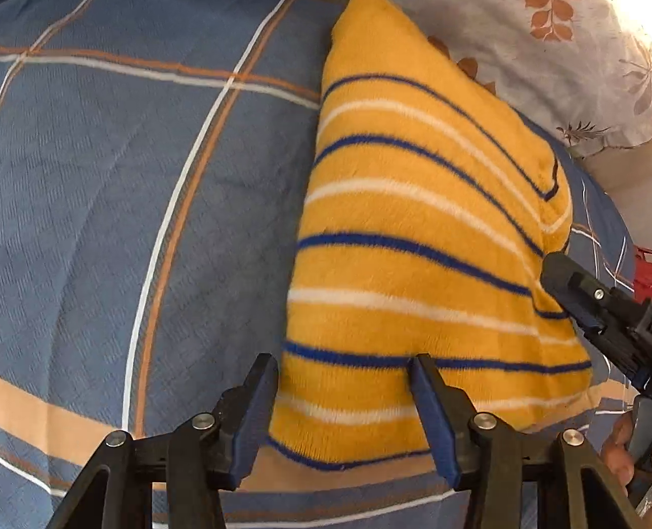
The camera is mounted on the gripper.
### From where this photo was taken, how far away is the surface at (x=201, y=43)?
around 174 mm

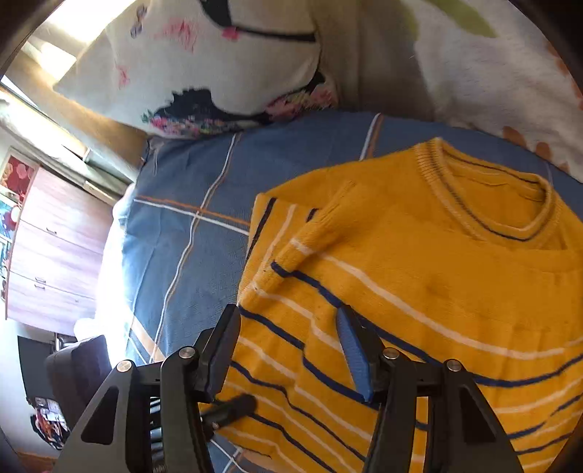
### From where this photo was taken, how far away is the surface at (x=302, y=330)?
around 164 mm

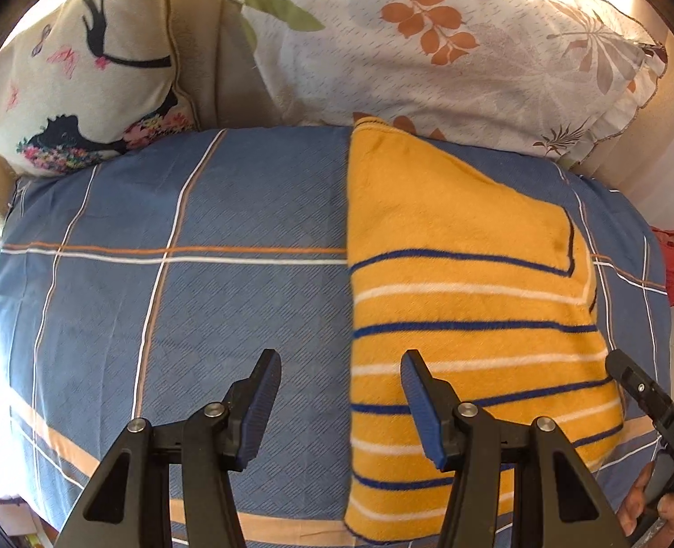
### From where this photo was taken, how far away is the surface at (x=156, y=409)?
around 157 mm

